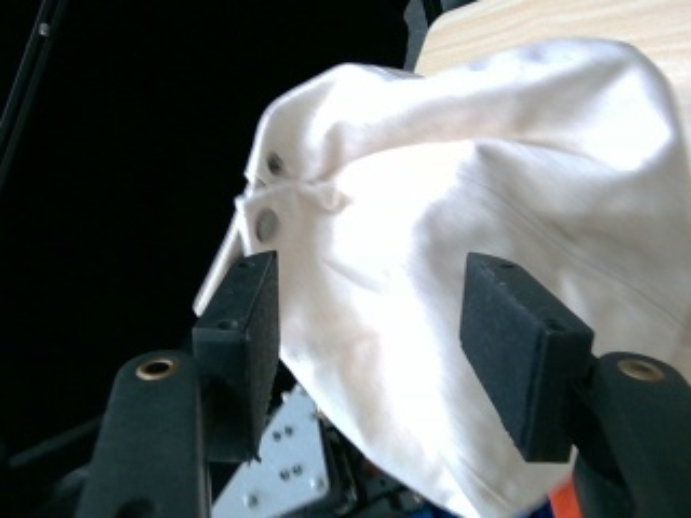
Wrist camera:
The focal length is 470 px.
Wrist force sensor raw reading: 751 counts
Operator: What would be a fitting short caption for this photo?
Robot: Gripper over pale fabric
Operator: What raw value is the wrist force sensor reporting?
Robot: The wrist force sensor is reporting 751 counts.
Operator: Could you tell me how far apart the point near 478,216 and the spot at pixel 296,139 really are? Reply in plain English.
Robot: It comes to 3.2in.
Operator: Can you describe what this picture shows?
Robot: Two dark gripper fingers are poised over a crumpled pale cloth item with round metal fittings, near a light wooden surface and a dark background.
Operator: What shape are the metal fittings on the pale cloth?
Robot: Round
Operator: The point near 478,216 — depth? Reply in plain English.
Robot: Estimated at 6.2in.
